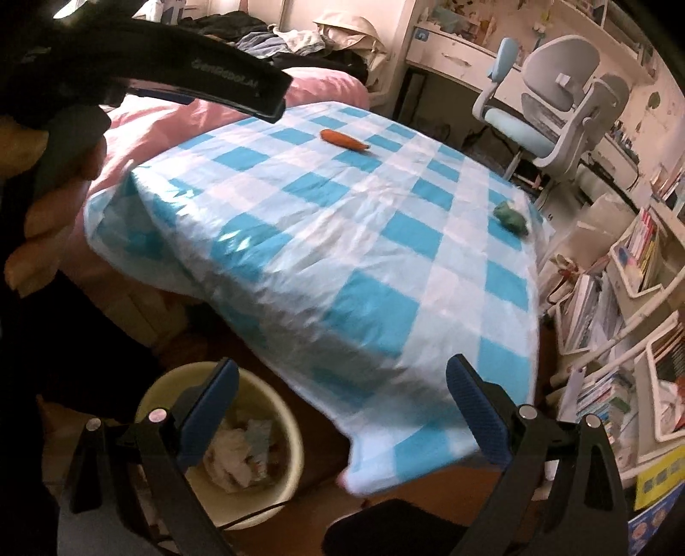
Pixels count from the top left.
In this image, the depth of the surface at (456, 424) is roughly 0.172 m.
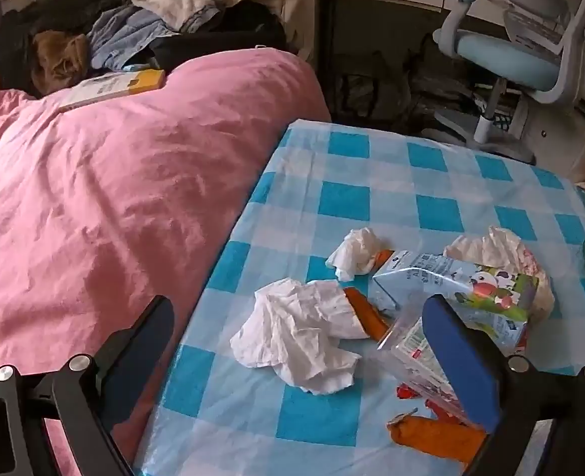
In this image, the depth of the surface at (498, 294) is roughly 0.167 m.
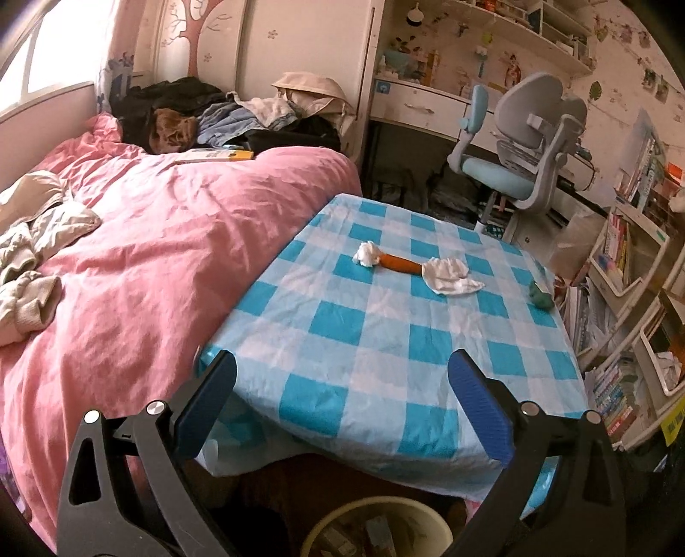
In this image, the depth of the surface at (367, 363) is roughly 0.259 m.
